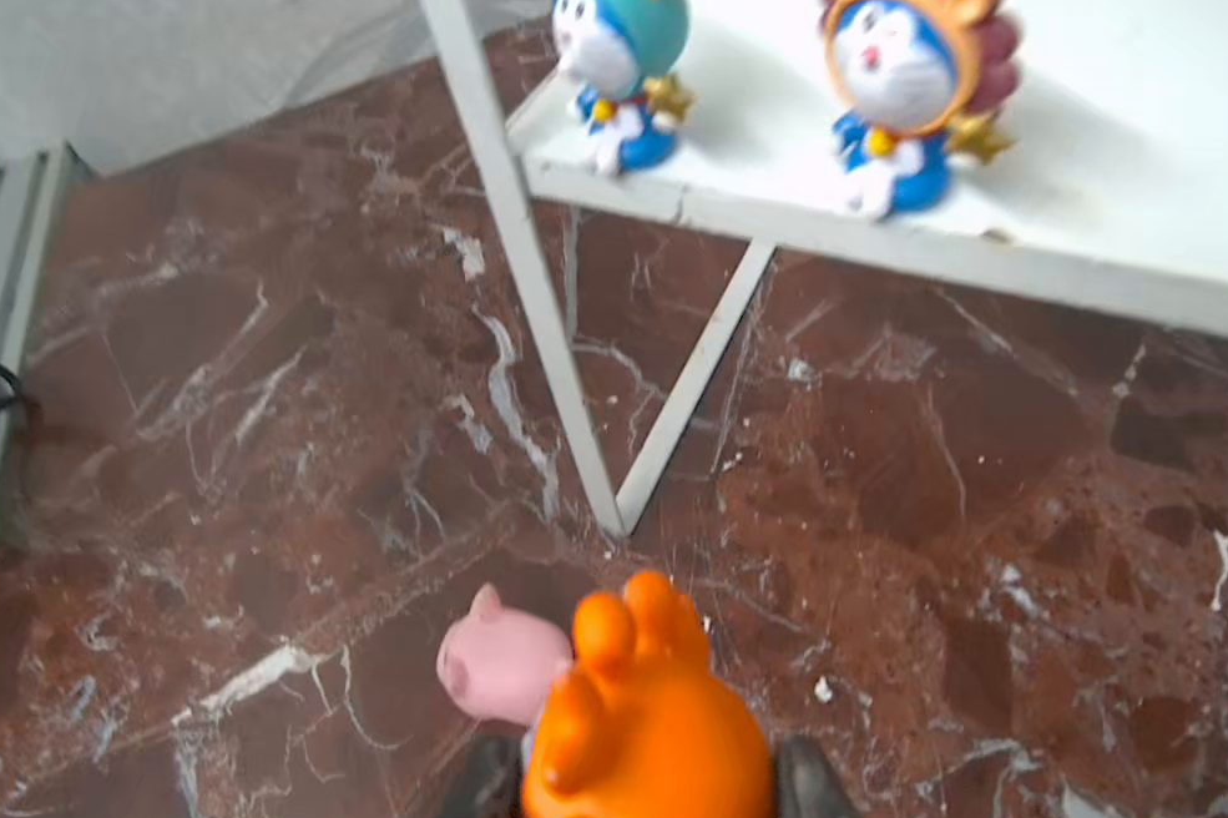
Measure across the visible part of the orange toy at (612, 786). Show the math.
Actual size ≈ 2.4 cm
Opposite edges: (522, 786), (772, 786)
Apparent size = 772 - 522 = 250 px
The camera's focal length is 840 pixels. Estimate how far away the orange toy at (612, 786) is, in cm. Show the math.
Depth = focal length * actual size / apparent size = 840 * 2.4 / 250 = 8.1 cm
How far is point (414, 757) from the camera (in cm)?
27.4
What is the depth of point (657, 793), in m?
0.08
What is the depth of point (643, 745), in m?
0.08
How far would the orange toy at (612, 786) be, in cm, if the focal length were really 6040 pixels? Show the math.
Depth = focal length * actual size / apparent size = 6040 * 2.4 / 250 = 58.0 cm
